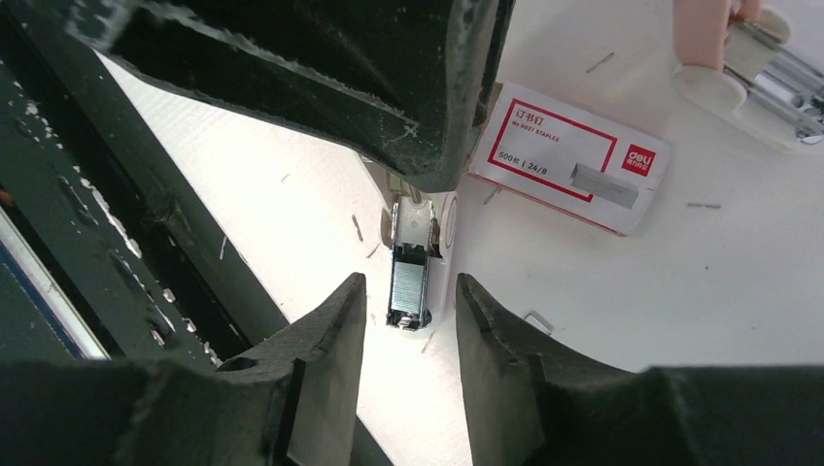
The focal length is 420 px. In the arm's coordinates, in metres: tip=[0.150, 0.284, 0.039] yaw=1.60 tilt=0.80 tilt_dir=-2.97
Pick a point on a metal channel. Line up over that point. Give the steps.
Metal channel: pixel (413, 228)
Spot straight below the gripper: (417, 271)
Error right in the image ≈ -0.001 m
Error up in the image ≈ 0.017 m
Image right, in the arm's axes = (cos(yaw), sin(yaw)) = (cos(1.60), sin(1.60)) = (-0.029, 1.000)
Image up, in the arm's axes = (-sin(yaw), cos(yaw)) = (-1.000, -0.029)
Move = error right × image right + error up × image up = -0.001 × (-0.029, 1.000) + 0.017 × (-1.000, -0.029) = (-0.017, -0.001) m
Target = tip + move = (0.150, 0.284) + (-0.017, -0.001) = (0.133, 0.283) m
Length of the move = √((-0.017)² + (-0.001)²) = 0.017 m
Already lined up (within 0.02 m)? 0.017 < 0.02, so yes
